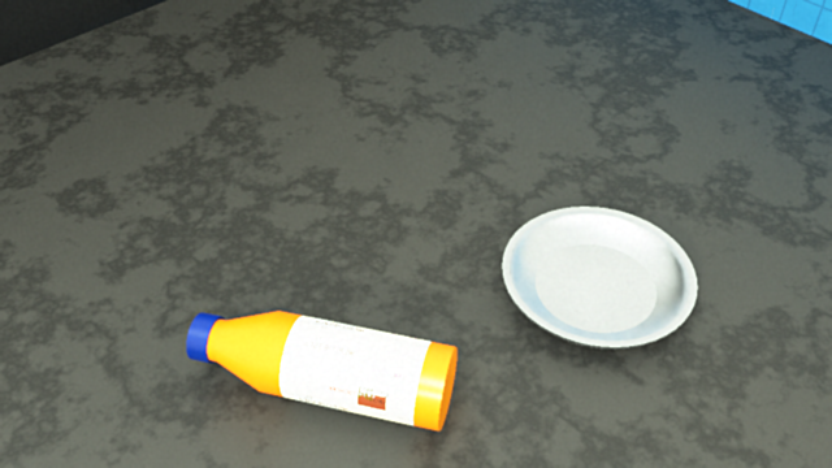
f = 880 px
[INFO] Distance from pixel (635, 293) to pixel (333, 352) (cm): 22.4 centimetres
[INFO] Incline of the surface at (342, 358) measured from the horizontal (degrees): 25°
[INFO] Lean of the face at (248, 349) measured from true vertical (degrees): 46°
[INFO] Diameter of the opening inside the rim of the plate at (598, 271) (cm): 12.3 centimetres
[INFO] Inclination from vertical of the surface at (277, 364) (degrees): 39°
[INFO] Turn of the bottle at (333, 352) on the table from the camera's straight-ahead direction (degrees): 76°
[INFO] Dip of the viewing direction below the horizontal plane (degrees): 44°
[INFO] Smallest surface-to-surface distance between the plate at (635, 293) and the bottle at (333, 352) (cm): 6.2 centimetres
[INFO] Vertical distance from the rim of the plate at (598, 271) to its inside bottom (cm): 1.5 centimetres
